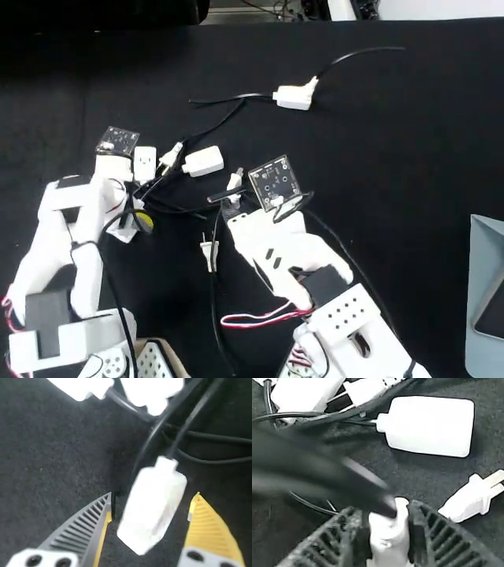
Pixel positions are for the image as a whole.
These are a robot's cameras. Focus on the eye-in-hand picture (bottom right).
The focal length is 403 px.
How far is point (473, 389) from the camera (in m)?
0.260
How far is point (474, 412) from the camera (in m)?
0.251
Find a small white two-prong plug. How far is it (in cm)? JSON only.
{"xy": [389, 547], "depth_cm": 12.0}
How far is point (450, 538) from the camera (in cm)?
11.1
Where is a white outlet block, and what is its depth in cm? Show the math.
Pixel: (427, 426)
Edges: (377, 420), (472, 429)
Size in the image = √((472 - 377)² + (429 - 420)²) = 95 px
Actual size ≈ 5.6 cm
Depth = focal length × actual size / size in the image = 403 × 5.6 / 95 = 23.8 cm
